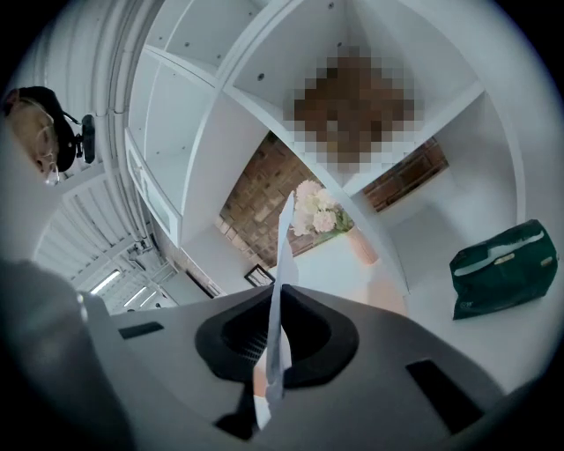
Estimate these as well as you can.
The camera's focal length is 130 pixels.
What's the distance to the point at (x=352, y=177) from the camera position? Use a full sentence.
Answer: Seen from the camera, the point at (x=352, y=177) lies at a depth of 15.7 cm.
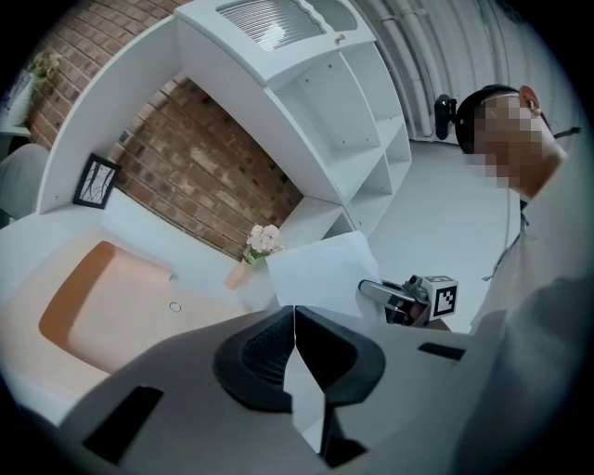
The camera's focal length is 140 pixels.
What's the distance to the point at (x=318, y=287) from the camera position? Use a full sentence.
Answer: Seen from the camera, the point at (x=318, y=287) lies at a depth of 25.6 cm.
